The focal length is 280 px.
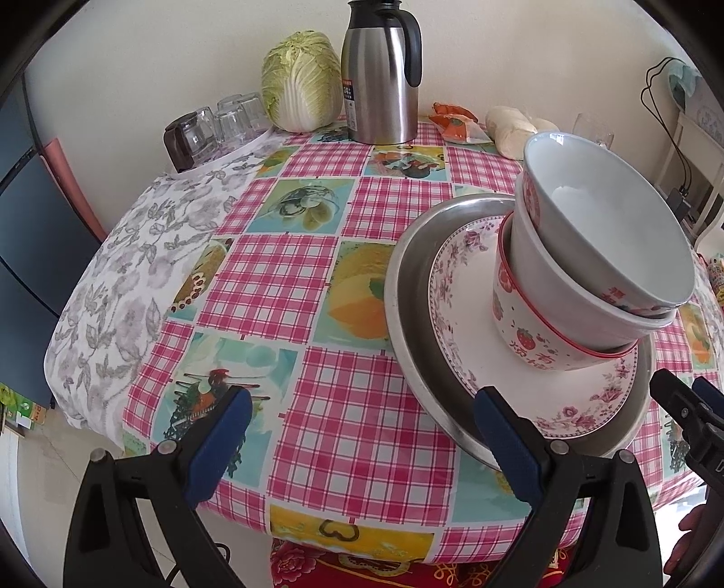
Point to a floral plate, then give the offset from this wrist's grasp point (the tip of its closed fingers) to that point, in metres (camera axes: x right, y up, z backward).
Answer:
(457,289), offset (0.070, 0.050, -0.063)

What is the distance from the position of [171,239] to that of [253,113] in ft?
1.07

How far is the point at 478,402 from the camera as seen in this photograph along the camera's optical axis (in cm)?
10.2

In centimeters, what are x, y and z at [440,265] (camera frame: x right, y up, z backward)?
(5.5, 3.2, -18.5)

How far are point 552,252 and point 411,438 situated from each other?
14.4 cm

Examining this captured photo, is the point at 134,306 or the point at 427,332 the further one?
the point at 134,306

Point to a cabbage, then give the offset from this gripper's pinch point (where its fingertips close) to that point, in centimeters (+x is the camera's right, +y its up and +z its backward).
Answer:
(301, 81), offset (-9.9, 42.0, -20.8)

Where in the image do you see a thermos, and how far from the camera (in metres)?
(380, 77), 0.304 metres

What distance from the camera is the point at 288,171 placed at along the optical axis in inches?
14.58

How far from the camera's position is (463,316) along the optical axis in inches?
7.22

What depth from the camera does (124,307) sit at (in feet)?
0.86

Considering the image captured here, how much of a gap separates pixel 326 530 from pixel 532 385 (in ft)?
0.55

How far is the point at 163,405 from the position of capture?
0.19 meters

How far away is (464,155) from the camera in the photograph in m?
0.37

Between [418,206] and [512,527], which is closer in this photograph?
[512,527]

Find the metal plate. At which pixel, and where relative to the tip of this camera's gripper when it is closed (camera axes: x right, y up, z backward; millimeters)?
[407,289], offset (29, 48, -39)

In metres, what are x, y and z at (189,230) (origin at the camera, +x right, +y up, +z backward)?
(-0.239, 0.112, -0.322)

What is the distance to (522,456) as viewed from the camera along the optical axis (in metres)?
0.07

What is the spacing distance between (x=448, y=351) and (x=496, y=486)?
10.7 centimetres

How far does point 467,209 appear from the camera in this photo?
20.8 cm

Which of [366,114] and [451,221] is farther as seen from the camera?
[366,114]
